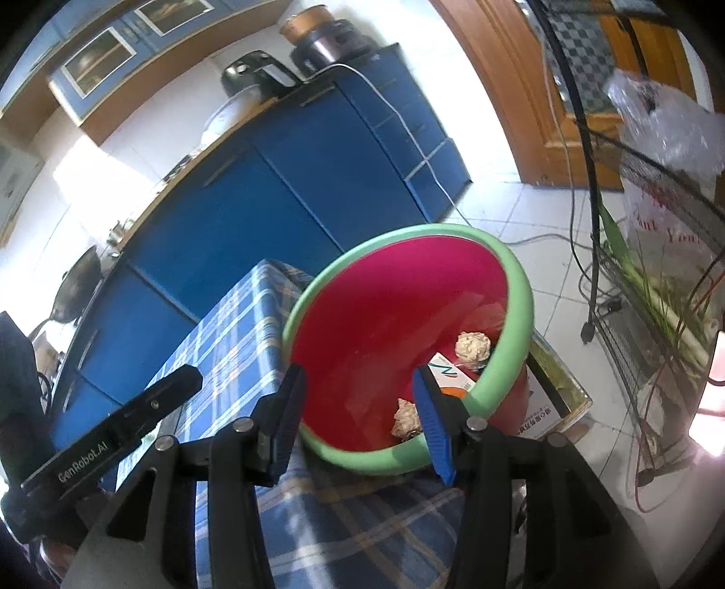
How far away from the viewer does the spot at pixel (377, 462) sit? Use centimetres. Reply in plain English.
Along the camera's viewing axis, the spot at pixel (377, 462) is 14.8 centimetres out.

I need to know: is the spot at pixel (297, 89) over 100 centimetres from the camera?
No.

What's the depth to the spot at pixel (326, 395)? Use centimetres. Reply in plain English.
The spot at pixel (326, 395) is at a depth of 29.6 centimetres.

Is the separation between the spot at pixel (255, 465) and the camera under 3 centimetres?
No.

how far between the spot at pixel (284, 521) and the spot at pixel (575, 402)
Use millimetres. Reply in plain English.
Straight-line distance, the spot at pixel (284, 521) to the spot at pixel (575, 402): 366 millimetres.

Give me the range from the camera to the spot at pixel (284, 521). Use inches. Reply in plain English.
The camera sees the spot at pixel (284, 521) at a depth of 4.9 inches.

